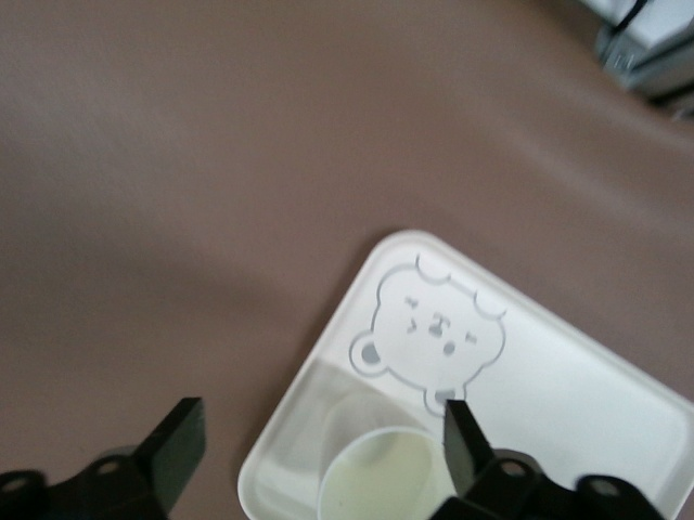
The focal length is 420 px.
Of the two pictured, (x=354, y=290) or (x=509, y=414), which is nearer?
(x=354, y=290)

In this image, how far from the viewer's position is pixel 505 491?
97mm

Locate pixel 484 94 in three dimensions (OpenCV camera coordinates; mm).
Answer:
(93, -118, 290)

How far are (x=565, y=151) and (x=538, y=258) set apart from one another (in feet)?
0.261

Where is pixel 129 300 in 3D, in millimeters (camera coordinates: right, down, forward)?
(-140, 23, 264)

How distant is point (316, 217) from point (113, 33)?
0.549 ft

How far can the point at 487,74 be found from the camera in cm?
28.9

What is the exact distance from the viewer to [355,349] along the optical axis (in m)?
0.281

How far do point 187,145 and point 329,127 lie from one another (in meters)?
0.091

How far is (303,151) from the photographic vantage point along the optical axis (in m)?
0.275

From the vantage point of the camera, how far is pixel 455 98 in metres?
0.287

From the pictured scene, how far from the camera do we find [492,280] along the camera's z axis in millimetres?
289

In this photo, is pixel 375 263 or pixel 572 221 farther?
pixel 572 221

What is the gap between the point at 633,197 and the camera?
30.8 centimetres

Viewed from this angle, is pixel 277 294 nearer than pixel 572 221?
Yes

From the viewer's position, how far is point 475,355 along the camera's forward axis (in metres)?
0.294

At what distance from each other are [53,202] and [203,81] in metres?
0.118
